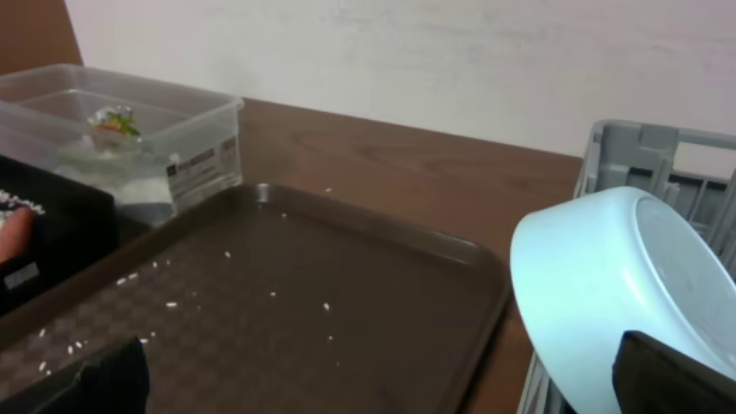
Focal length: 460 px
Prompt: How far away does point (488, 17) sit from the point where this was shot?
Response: 55.4 cm

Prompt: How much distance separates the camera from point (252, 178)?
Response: 53.7 cm

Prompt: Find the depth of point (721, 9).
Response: 44.6 cm

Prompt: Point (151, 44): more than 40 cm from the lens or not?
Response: yes

